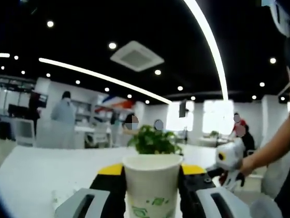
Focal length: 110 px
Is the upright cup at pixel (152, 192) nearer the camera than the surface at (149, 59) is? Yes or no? yes
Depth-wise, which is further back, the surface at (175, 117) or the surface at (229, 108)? surface at (175, 117)
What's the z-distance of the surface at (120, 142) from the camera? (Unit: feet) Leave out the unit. 6
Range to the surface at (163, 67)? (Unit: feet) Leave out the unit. 11
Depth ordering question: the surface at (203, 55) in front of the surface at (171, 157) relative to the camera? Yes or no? no
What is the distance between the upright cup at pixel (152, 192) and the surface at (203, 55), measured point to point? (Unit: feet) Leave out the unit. 10
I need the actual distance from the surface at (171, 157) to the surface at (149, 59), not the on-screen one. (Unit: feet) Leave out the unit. 8
